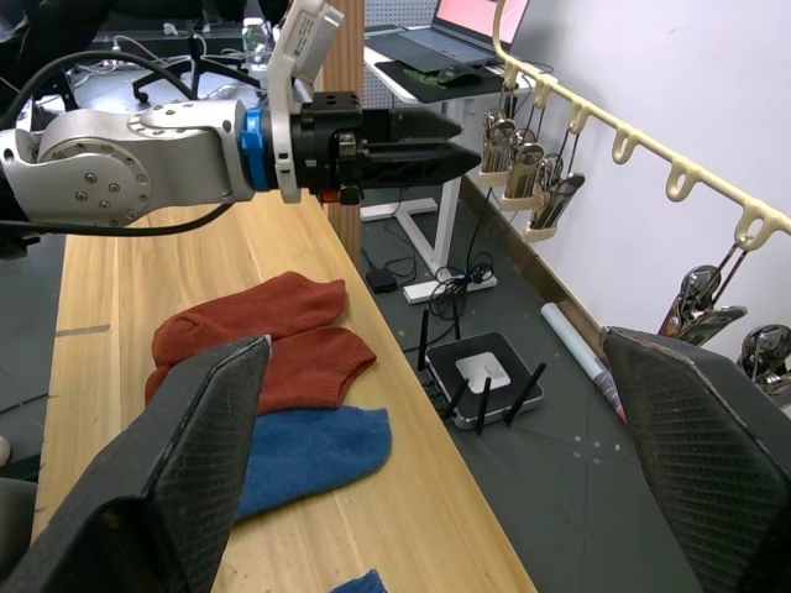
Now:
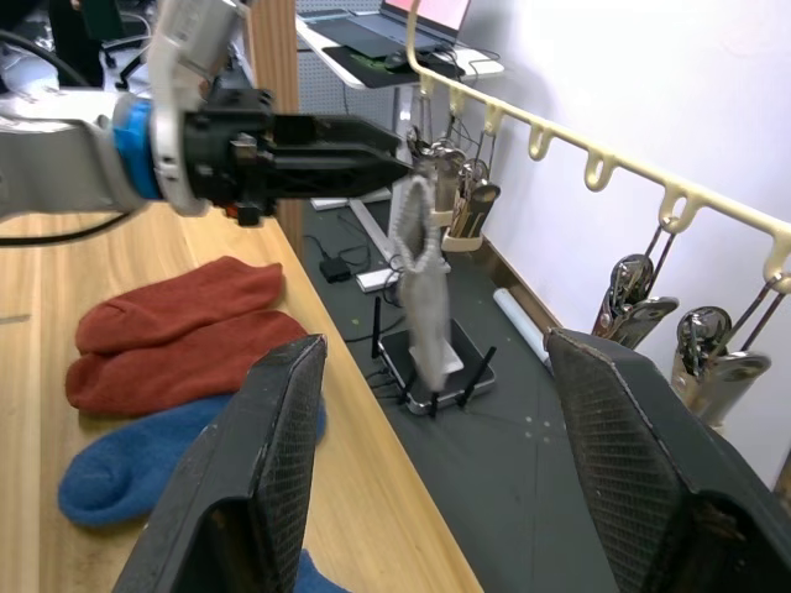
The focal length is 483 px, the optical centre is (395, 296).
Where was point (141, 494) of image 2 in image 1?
hidden
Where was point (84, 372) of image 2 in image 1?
[158, 382]
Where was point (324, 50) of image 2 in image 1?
[377, 65]
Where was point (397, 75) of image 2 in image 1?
[449, 90]
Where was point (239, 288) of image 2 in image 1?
[303, 304]
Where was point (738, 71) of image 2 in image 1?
out of view
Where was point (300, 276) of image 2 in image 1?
[363, 292]
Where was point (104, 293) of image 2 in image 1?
[176, 306]
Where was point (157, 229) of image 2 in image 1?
[224, 243]
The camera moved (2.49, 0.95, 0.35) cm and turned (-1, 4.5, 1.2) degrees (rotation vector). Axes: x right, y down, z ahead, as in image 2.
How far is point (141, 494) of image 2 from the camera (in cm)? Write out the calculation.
In image 1: hidden, so can't triangulate
Depth ≈ 31.9 cm
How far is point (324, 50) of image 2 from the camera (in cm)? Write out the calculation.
In image 1: (377, 65)
Lens distortion: small
Corrected for the turn = (377, 65) rotated by (1, -4.5, -1.2) degrees = (333, 54)
Parallax in x = 333 - 324 = 9 px, too small to triangulate
Depth ≈ 115.0 cm
